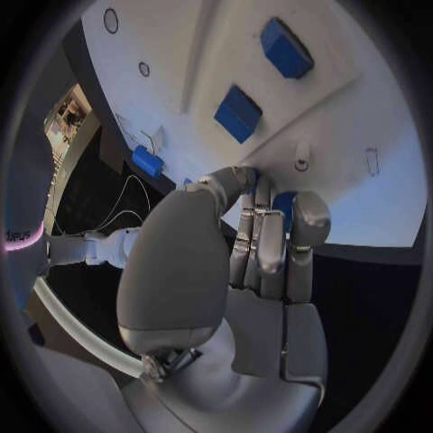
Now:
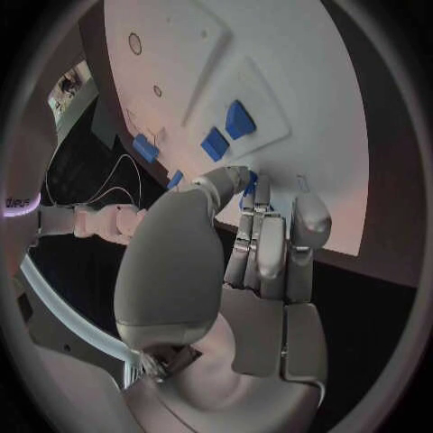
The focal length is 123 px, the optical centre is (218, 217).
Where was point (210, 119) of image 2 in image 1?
[226, 75]
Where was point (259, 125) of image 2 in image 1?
[317, 61]
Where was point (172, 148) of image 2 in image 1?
[176, 151]
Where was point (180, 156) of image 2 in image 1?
[187, 160]
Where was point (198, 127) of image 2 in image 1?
[207, 101]
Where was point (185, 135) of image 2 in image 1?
[189, 125]
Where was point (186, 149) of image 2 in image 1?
[192, 146]
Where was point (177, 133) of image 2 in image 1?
[178, 125]
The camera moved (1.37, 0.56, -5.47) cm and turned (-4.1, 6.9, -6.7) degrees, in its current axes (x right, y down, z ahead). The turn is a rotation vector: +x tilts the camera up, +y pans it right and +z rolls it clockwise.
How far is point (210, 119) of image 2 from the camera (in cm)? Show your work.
Match in image 1: (226, 75)
Lens distortion: too large to triangulate
Depth: about 10.4 cm
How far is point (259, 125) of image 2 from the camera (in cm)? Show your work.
Match in image 1: (317, 61)
Lens distortion: too large to triangulate
Depth: about 8.0 cm
